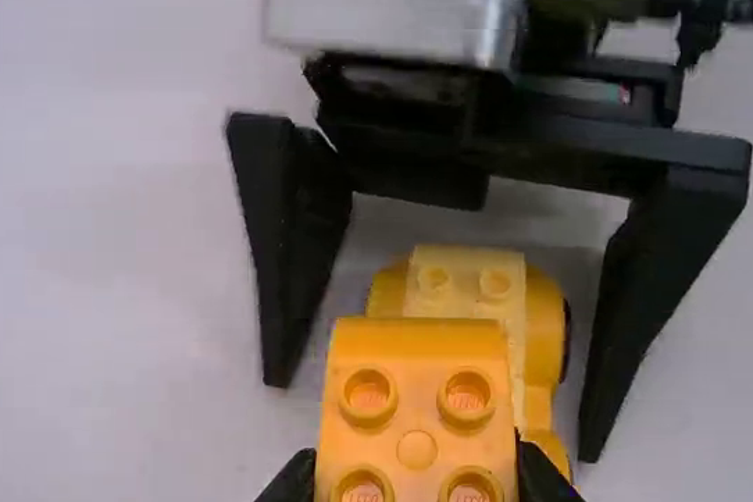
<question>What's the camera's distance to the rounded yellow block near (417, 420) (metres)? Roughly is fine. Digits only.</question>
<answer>0.09</answer>
